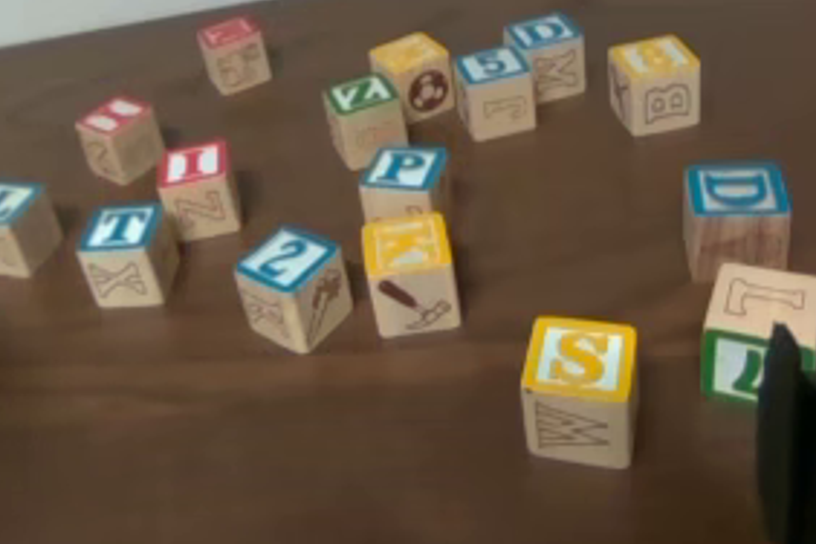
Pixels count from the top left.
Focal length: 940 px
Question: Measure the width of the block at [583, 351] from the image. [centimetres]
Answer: ~3.1 centimetres

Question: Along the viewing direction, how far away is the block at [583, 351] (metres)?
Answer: ~0.274 metres

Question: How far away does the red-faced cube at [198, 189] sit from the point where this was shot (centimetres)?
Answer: ~40.1 centimetres

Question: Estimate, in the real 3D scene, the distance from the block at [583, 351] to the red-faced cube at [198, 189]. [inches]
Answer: ~7.1 inches

